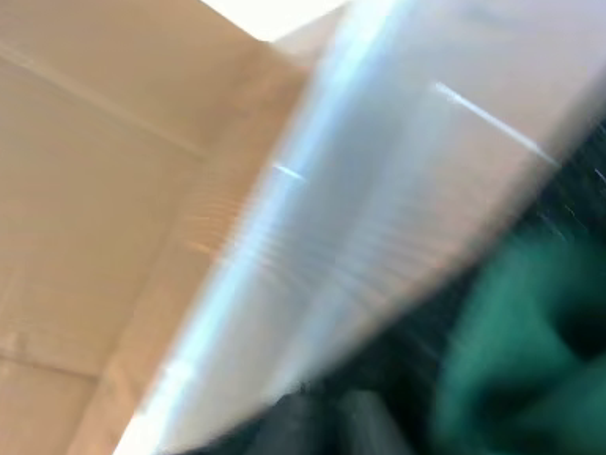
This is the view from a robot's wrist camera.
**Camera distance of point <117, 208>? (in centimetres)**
Approximately 79.1 centimetres.

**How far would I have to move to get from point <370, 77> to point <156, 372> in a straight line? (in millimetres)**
Looks like 405 millimetres.

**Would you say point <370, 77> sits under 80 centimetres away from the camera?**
yes

